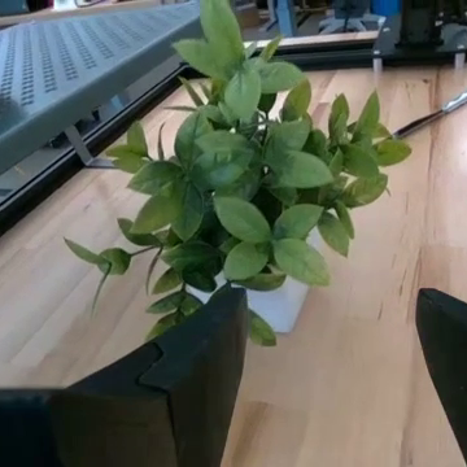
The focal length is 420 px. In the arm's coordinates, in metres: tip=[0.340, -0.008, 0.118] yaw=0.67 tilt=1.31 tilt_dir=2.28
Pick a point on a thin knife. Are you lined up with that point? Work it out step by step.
Thin knife: at (449, 104)
Where the gripper would land if lowered vertically: below the image
Error right in the image ~ 0.145 m
Error up in the image ~ 0.378 m
Image right, in the arm's axes = (cos(yaw), sin(yaw)) = (cos(0.67), sin(0.67)) = (0.784, 0.621)
Image up, in the arm's axes = (-sin(yaw), cos(yaw)) = (-0.621, 0.784)
Move = error right * image right + error up * image up = 0.145 * (0.784, 0.621) + 0.378 * (-0.621, 0.784) = (-0.121, 0.386) m
Goal = tip + move = (0.340, -0.008) + (-0.121, 0.386) = (0.219, 0.378) m
Distance to move = sqrt((-0.121)**2 + 0.386**2) = 0.405 m
Lined up (within 0.02 m)? 0.405 >= 0.02, so no
